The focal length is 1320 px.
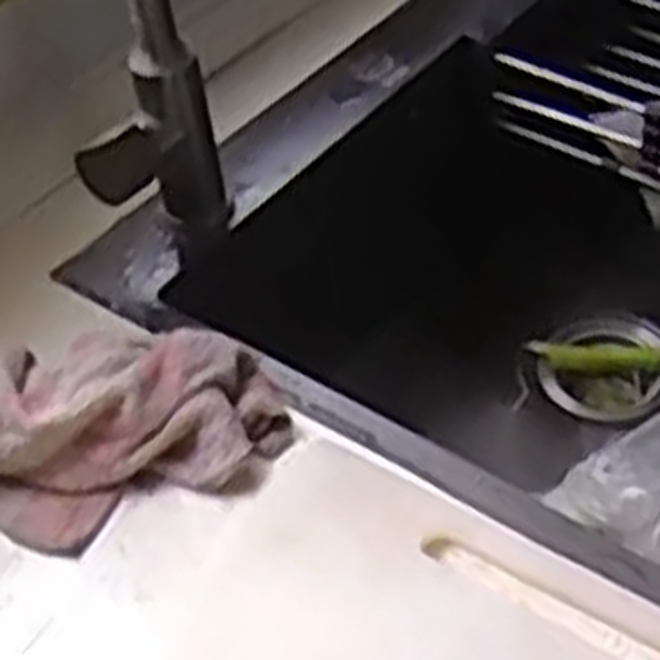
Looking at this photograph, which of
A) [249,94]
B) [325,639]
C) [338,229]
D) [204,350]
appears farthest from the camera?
[338,229]

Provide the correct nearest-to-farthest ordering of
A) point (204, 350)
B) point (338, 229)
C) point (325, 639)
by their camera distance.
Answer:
1. point (325, 639)
2. point (204, 350)
3. point (338, 229)

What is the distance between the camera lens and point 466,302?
136.1 centimetres

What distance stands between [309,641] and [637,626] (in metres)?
0.166

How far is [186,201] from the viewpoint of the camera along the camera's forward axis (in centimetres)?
93.7

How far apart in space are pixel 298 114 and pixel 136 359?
0.336 m

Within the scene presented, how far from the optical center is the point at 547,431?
1.079 metres

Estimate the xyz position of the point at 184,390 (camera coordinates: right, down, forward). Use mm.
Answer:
(-81, 33, 764)

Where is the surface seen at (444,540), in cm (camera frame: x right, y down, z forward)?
(6.2, 11.1, 71.8)

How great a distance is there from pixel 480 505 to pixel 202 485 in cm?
15.5

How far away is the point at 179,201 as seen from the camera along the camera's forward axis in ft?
3.076

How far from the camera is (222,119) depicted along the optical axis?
1.207m

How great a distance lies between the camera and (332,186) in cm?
131.9

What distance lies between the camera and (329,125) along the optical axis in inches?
40.35

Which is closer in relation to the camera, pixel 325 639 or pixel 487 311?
pixel 325 639

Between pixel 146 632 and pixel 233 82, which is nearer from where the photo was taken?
pixel 146 632

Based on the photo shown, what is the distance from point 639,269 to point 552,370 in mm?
221

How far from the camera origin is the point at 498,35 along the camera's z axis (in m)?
1.114

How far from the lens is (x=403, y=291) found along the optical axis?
1.363 m

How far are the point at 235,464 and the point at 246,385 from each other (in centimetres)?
6.1

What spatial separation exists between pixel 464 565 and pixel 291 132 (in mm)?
441

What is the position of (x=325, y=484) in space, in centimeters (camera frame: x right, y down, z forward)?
(-0.2, 8.6, 75.8)

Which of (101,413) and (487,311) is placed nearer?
(101,413)
